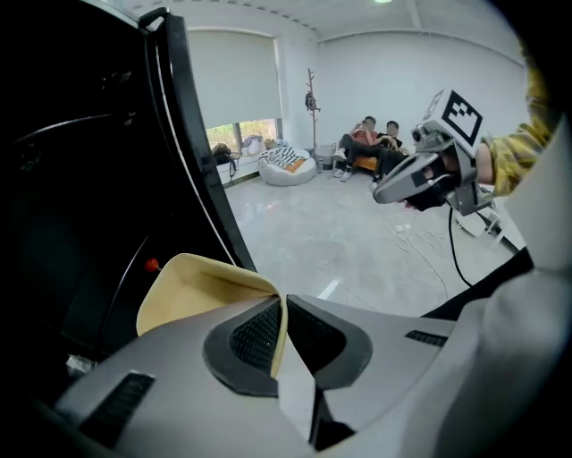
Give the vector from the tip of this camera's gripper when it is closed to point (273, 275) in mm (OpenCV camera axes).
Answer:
(-83, 253, 737)

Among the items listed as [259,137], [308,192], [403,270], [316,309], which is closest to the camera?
[316,309]

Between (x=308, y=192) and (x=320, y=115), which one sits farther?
(x=320, y=115)

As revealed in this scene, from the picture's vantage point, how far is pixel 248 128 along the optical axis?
2.02m

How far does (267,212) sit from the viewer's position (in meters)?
1.41

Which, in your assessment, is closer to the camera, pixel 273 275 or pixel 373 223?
pixel 273 275

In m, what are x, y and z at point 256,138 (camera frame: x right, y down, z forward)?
(-0.484, -1.493, 1.943)

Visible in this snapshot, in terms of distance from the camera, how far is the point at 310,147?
2501 mm

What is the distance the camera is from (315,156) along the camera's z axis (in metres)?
2.20

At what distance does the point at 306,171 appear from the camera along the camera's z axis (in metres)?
1.89

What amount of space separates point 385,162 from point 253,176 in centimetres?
202.5

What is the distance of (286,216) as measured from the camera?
4.334 feet

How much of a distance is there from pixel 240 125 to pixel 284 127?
0.93 metres

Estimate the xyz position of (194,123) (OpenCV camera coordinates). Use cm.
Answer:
(-15.9, -18.3, 17.2)

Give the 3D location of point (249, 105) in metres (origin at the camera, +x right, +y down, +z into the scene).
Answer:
(-0.596, -2.071, 1.738)

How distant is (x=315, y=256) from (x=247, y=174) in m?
1.82

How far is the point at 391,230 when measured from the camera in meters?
1.05

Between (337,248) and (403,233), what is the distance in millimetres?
698

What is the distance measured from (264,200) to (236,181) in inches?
32.50

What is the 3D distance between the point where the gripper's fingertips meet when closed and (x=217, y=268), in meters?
0.08

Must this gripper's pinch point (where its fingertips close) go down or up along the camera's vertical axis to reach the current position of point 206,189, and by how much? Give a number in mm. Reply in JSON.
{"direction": "up", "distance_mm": 133}

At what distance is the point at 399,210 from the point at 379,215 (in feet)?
1.11

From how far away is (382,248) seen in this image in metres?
0.91

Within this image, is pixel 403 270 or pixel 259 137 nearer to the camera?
pixel 403 270

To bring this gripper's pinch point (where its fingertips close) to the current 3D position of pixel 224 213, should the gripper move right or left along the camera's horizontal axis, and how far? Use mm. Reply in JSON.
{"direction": "left", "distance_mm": 151}

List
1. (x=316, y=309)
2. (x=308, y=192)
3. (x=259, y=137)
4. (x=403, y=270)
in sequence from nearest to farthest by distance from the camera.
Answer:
(x=316, y=309), (x=403, y=270), (x=308, y=192), (x=259, y=137)

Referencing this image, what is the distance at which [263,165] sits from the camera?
1838 millimetres
